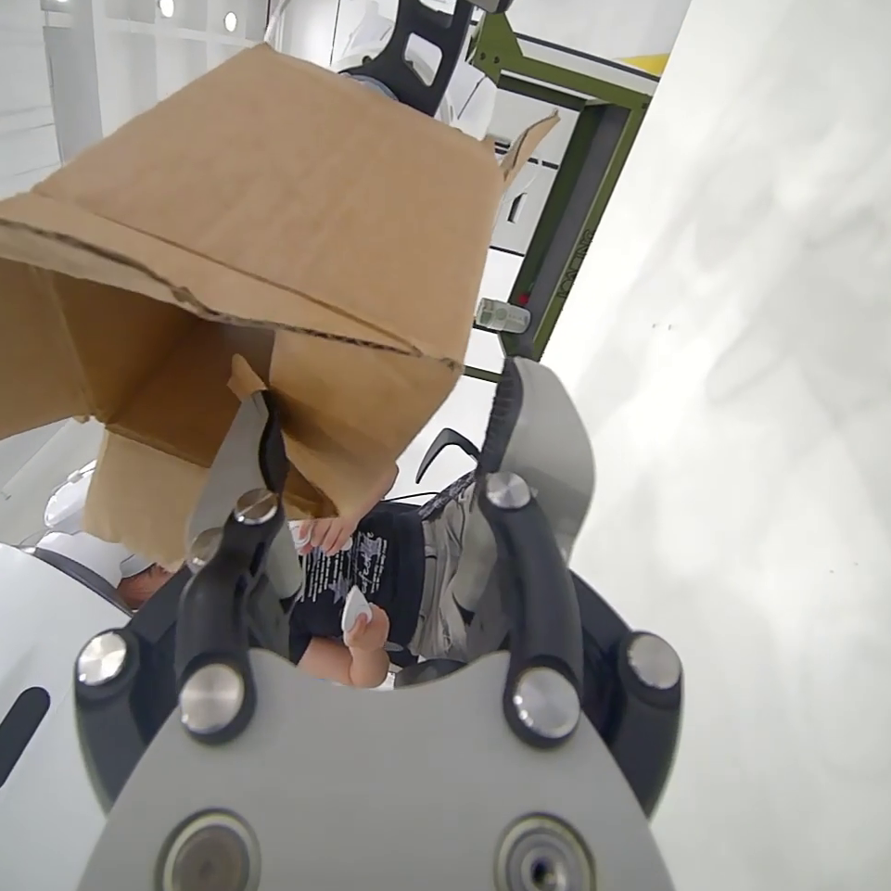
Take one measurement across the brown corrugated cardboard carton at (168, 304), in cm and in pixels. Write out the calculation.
Real span: about 13.9 cm
Opposite edges: (139, 550), (196, 80)
Span in the image = sqrt((196 - 139)^2 + (550 - 80)^2) = 473 px
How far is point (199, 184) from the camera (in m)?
0.085
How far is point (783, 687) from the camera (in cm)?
21.1
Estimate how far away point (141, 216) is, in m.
0.076
